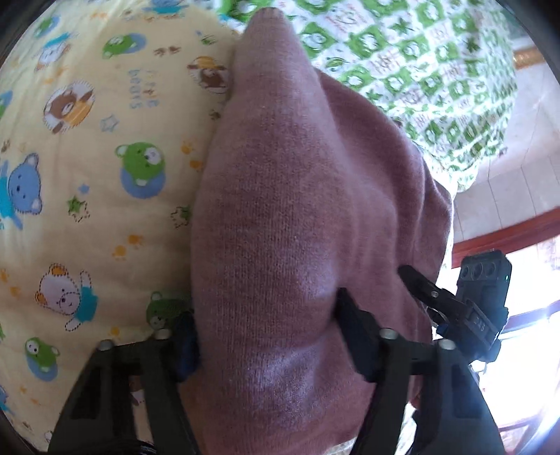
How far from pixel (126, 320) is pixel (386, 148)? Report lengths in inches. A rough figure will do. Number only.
8
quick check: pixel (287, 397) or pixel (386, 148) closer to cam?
pixel (287, 397)
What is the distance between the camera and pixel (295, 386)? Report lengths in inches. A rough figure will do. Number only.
3
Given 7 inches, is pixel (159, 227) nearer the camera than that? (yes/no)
Yes
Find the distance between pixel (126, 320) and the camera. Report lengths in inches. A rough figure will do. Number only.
3
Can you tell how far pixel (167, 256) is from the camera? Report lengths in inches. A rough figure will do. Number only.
4
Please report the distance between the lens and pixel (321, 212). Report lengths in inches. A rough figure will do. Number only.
3
